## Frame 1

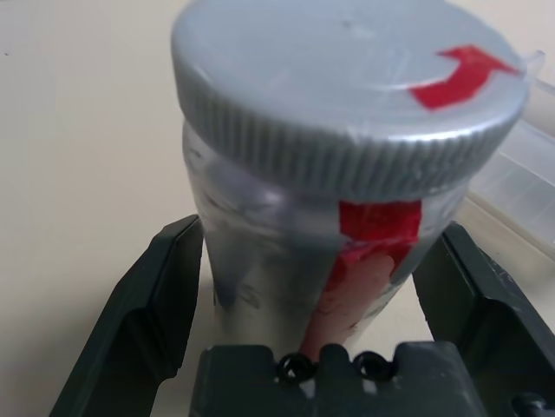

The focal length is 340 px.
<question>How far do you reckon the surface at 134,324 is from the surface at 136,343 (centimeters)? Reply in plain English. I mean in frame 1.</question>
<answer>The estimated distance from the surface at 136,343 to the surface at 134,324 is 0.5 cm.</answer>
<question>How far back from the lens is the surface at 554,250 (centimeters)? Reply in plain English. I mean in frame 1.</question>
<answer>The camera is separated from the surface at 554,250 by 16.6 cm.</answer>
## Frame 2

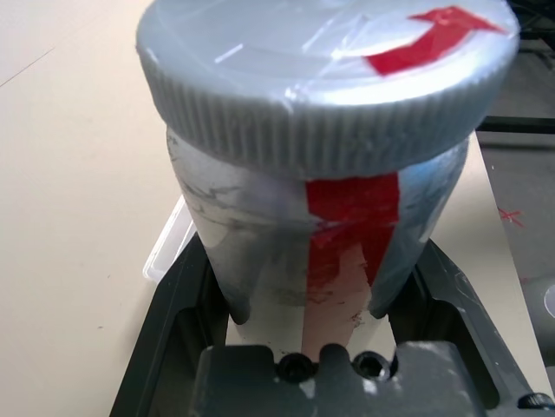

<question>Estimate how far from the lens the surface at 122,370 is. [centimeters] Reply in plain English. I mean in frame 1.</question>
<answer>As far as I can tell, the surface at 122,370 is 7.2 cm from the camera.</answer>
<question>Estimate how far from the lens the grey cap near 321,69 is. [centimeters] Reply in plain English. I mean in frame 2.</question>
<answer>From the lens, the grey cap near 321,69 is about 4.5 cm away.</answer>
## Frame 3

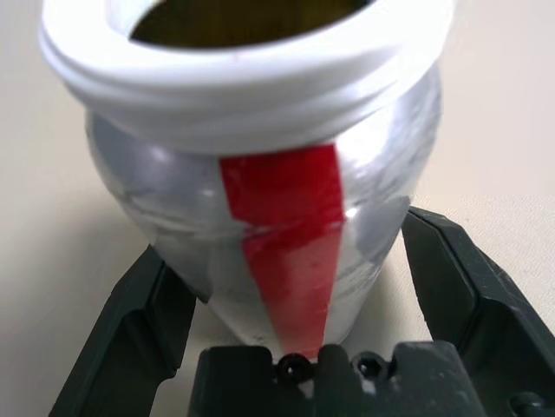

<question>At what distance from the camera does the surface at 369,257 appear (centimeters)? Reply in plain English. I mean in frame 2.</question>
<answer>The z-distance from the camera to the surface at 369,257 is 6.3 cm.</answer>
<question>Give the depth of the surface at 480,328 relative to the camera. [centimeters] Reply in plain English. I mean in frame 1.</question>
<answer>The depth of the surface at 480,328 is 7.8 cm.</answer>
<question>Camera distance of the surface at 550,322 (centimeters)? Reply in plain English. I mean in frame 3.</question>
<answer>Relative to the camera, the surface at 550,322 sits at a depth of 12.0 cm.</answer>
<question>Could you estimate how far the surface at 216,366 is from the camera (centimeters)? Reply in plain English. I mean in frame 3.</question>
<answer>The image puts the surface at 216,366 at a depth of 6.2 cm.</answer>
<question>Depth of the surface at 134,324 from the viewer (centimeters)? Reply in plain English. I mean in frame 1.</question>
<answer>The surface at 134,324 sits 7.7 cm from the camera.</answer>
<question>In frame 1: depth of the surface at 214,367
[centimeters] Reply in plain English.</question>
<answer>The surface at 214,367 appears at a camera distance of 6.2 cm.</answer>
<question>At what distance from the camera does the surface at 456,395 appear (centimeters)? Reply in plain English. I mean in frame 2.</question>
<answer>The surface at 456,395 lies at roughly 5.7 cm from the camera.</answer>
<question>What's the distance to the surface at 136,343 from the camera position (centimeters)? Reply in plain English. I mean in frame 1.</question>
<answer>Along the camera's viewing axis, the surface at 136,343 is 7.8 cm out.</answer>
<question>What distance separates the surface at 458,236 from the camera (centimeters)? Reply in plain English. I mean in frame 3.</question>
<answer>The distance from the camera to the surface at 458,236 is 9.1 cm.</answer>
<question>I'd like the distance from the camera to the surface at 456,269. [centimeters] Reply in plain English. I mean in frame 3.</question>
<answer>From the lens, the surface at 456,269 is about 8.1 cm away.</answer>
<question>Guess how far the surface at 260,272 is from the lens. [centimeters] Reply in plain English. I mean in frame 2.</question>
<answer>The distance from the camera to the surface at 260,272 is 6.8 cm.</answer>
